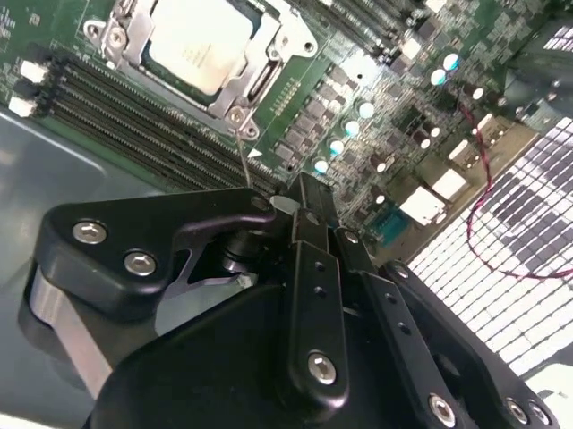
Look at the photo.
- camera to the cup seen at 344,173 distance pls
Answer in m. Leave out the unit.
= Not in the image.
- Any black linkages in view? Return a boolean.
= True
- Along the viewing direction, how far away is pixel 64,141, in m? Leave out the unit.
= 0.204
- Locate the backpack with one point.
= No backpack visible.
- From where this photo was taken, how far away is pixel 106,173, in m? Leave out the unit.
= 0.209
